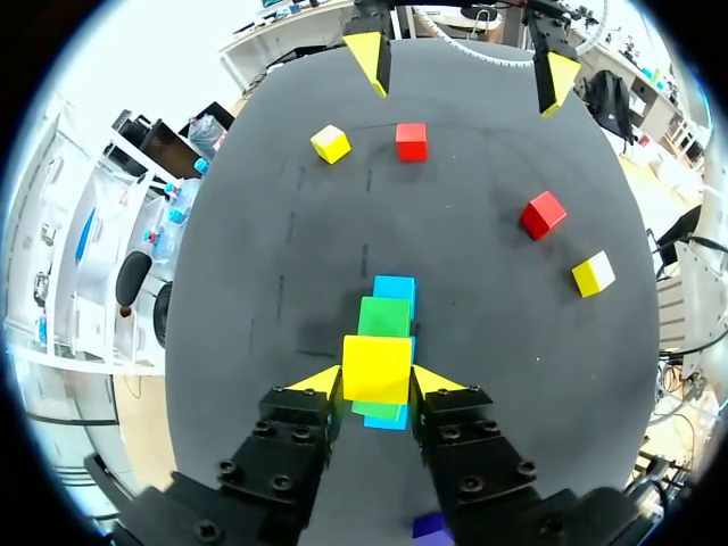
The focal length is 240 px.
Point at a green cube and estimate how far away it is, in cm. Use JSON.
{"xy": [382, 315], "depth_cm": 14.2}
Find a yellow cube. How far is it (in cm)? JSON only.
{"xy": [330, 142], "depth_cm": 22.7}
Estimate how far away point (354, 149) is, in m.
0.255
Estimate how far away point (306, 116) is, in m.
0.295
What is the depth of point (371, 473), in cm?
16.5
